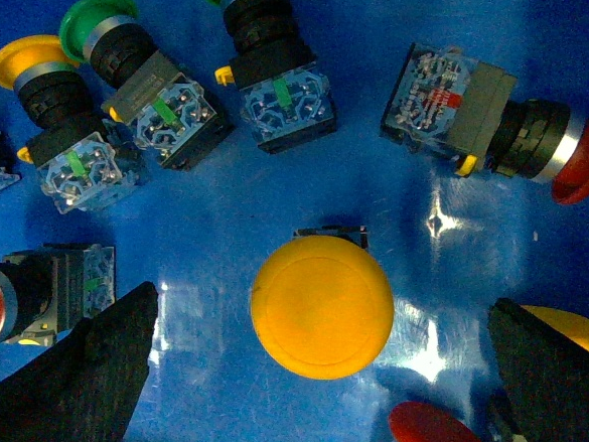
**Question:** Compute the displacement from the fingertips to the red button at (x=578, y=157) in the end-effector frame. (Unit: centimetres)
**Answer:** right 8.6 cm / up 2.0 cm / forward 4.3 cm

